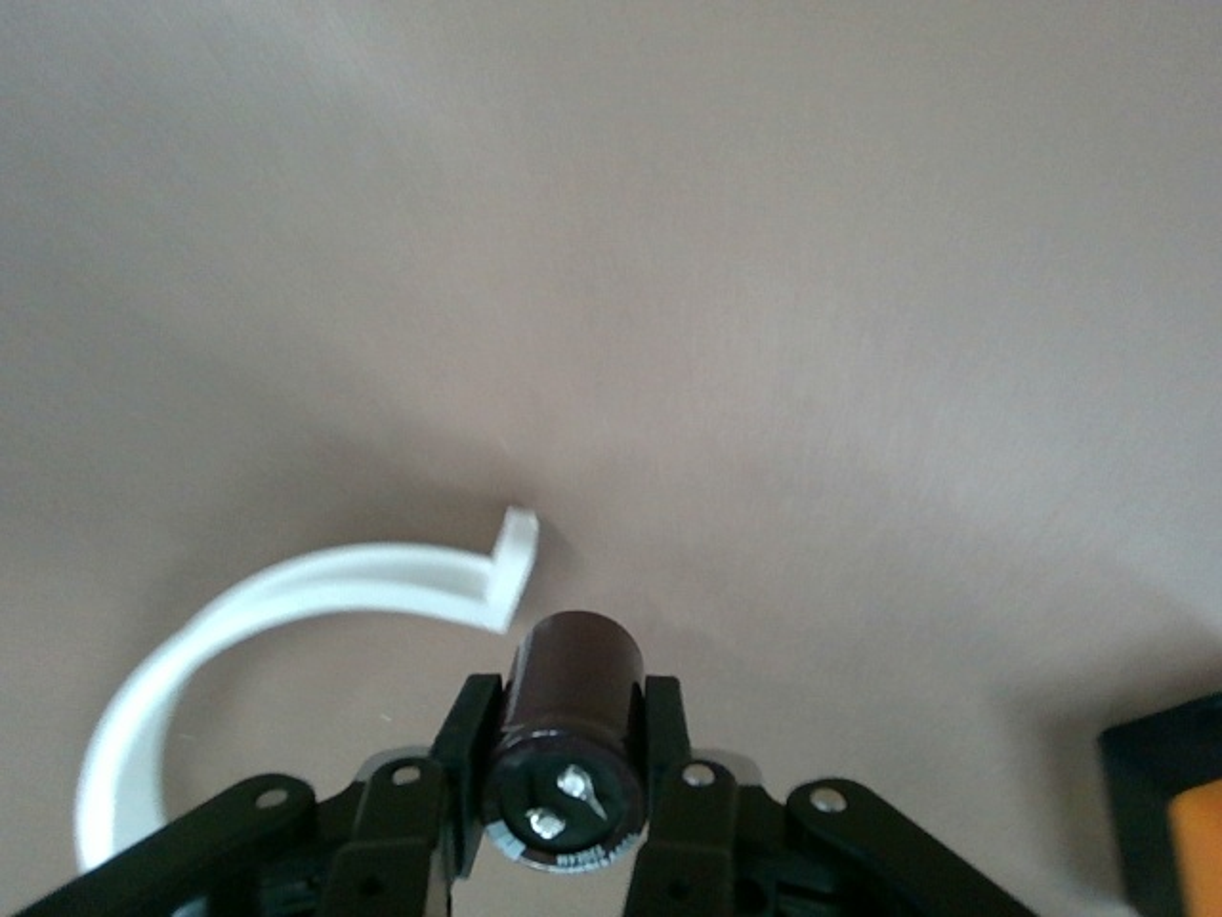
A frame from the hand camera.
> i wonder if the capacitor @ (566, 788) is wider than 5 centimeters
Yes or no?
no
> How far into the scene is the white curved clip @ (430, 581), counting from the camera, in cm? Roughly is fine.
19
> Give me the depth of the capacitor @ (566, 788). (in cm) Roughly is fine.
13
